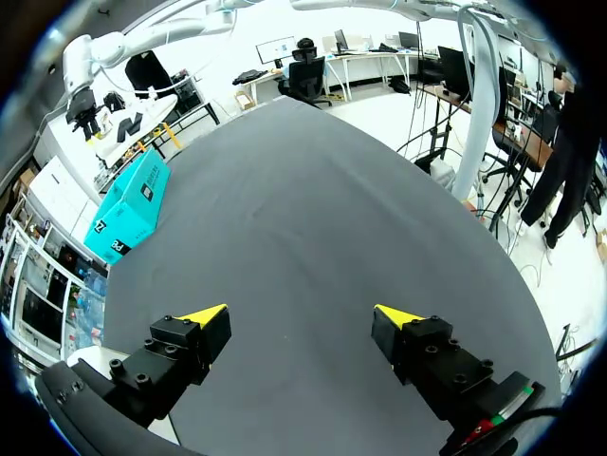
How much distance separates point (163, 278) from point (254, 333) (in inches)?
10.80

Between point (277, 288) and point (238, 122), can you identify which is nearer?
point (277, 288)

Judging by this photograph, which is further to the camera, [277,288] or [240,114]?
[240,114]

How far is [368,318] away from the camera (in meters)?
0.239

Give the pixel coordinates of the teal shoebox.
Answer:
(131, 204)

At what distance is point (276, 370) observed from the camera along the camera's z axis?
226mm

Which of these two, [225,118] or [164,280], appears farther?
[225,118]

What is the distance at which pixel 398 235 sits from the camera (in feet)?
0.975

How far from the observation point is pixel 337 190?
38.7cm

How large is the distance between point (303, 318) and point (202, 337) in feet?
0.683

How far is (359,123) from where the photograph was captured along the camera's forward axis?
6.629ft

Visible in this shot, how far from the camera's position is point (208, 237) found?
0.406 metres

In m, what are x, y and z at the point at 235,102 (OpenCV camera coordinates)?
(-1.043, -2.058, 2.545)

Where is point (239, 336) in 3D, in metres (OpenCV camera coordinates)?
(-0.095, 0.158, 0.265)

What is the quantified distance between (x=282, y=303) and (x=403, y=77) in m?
4.851

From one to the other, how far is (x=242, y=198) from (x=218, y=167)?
22.7cm

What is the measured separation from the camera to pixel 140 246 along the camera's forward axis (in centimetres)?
47.6

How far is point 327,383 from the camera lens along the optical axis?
20.2 centimetres
